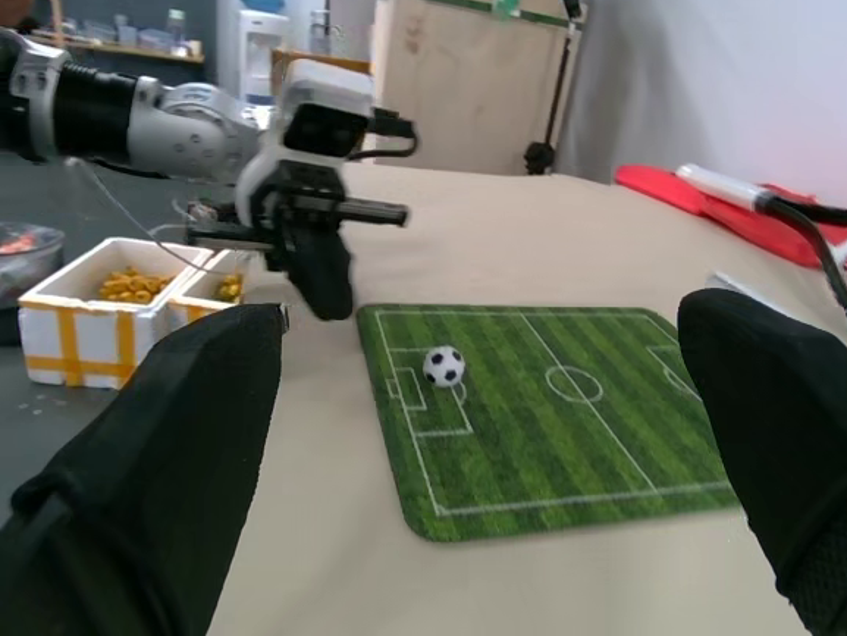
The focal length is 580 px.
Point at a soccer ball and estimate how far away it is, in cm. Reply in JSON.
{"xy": [445, 365], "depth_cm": 30.2}
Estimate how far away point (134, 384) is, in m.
0.066
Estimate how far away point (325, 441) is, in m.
0.261
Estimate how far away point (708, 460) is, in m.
0.288
